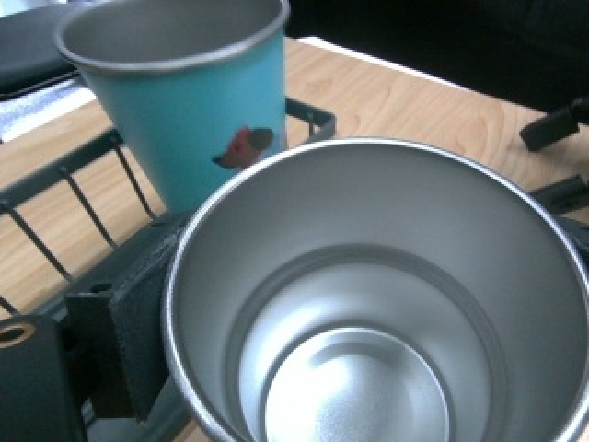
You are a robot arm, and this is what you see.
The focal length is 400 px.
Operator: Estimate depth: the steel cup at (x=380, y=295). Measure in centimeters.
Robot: about 10.4 cm
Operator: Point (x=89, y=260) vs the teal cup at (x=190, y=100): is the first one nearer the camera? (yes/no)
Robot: no
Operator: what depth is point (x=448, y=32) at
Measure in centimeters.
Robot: about 110.9 cm
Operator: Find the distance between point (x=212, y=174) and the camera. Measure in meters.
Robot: about 0.166 m
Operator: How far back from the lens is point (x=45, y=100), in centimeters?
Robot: about 165.7 cm
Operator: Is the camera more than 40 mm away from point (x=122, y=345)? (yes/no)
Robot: yes
